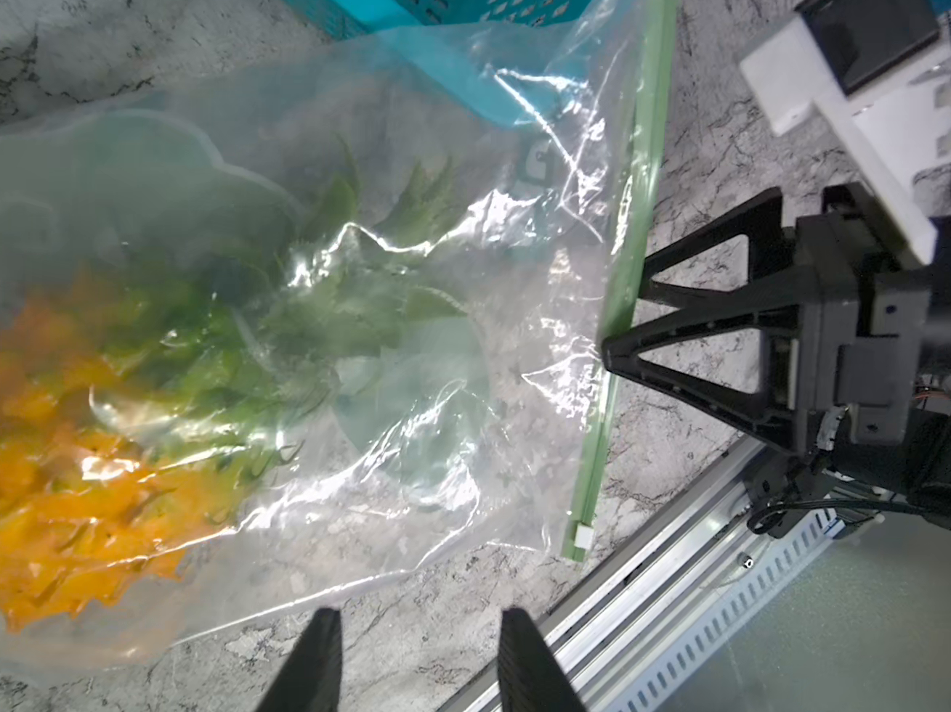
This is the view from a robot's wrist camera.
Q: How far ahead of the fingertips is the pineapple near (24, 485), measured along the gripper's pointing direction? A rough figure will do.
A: 6 centimetres
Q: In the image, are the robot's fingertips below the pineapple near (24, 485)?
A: yes
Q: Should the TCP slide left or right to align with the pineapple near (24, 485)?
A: left
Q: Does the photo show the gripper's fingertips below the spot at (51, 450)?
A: yes
